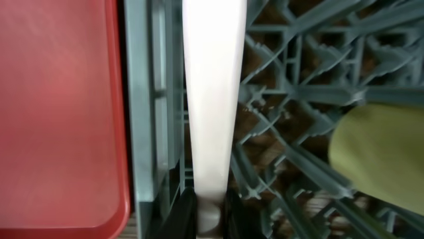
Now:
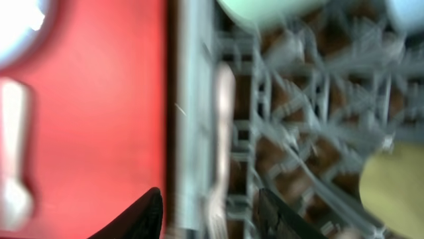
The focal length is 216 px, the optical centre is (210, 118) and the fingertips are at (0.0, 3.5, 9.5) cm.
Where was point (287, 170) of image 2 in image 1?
[257, 136]
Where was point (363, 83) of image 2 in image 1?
[336, 43]
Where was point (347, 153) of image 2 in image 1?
[318, 117]
